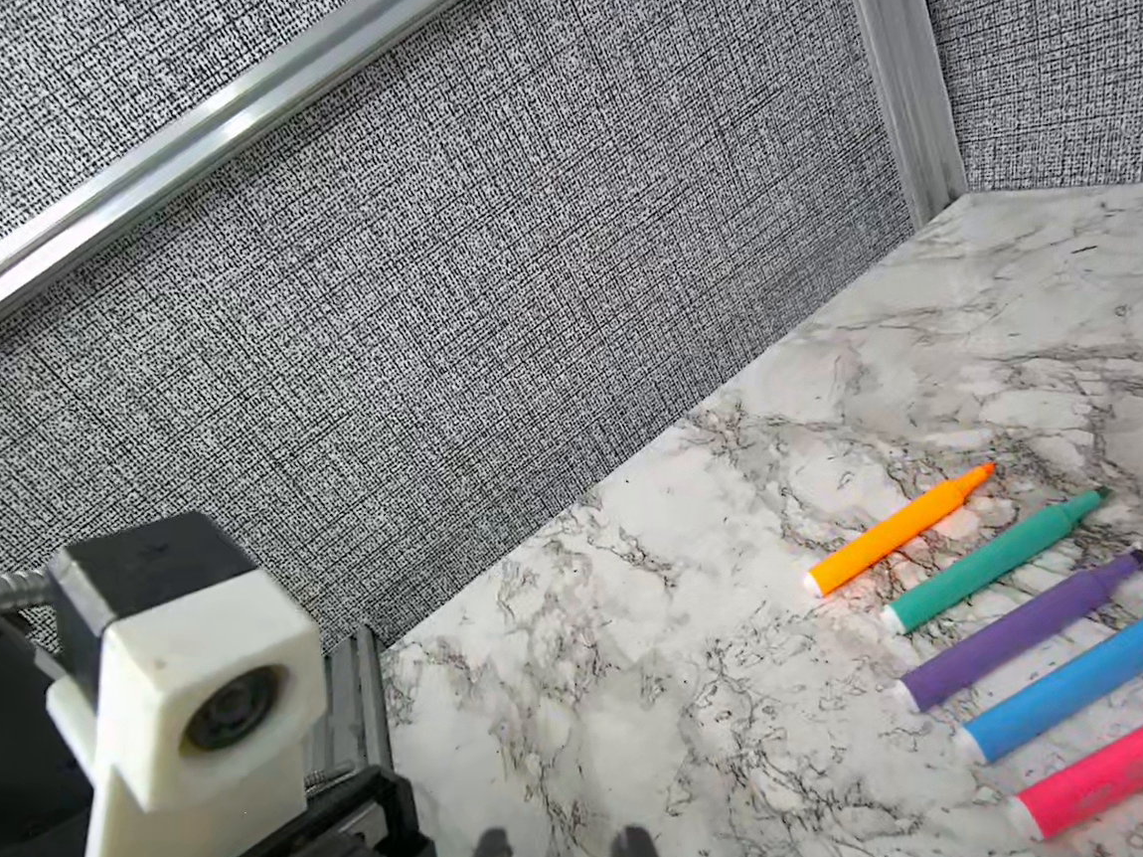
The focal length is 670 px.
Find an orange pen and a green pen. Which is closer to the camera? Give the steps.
Orange pen: pixel (938, 503), depth ~ 37.2 cm
Green pen: pixel (1045, 528), depth ~ 32.5 cm
Compare the depths: 32.5 < 37.2
Closer to the camera: green pen
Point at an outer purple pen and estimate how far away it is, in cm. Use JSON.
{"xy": [1090, 586], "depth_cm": 29.0}
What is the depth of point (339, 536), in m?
0.625
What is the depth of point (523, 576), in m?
0.569
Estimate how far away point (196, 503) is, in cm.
57.5
